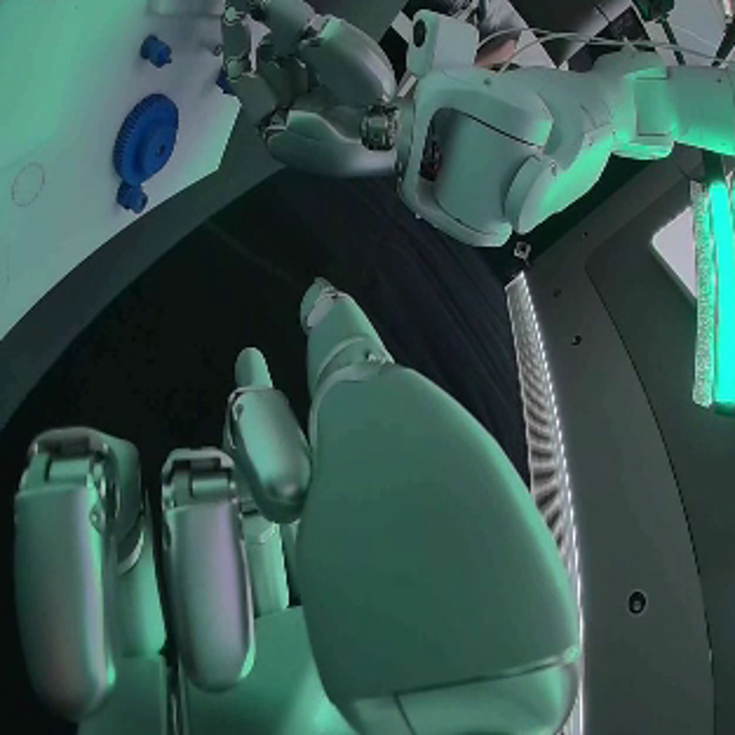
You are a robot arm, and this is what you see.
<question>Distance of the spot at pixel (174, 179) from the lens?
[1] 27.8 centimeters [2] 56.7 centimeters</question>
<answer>1</answer>
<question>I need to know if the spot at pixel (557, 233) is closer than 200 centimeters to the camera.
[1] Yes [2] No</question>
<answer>2</answer>
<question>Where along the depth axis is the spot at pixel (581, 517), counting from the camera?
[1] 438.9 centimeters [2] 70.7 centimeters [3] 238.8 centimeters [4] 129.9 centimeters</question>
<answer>4</answer>
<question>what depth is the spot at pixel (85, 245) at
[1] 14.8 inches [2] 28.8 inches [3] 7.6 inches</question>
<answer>3</answer>
